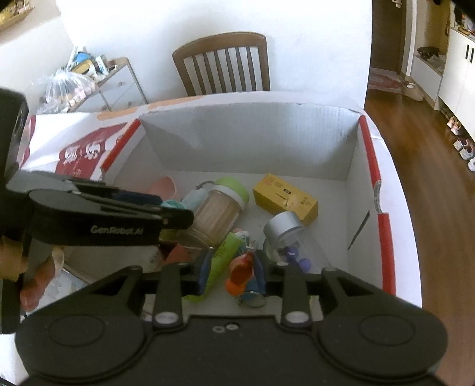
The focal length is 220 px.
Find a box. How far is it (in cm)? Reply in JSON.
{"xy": [274, 194], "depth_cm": 24.4}
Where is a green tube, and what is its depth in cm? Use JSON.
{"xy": [228, 248], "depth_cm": 21.3}
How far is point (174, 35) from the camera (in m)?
0.860
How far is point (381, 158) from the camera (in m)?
0.279
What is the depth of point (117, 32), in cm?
82.4
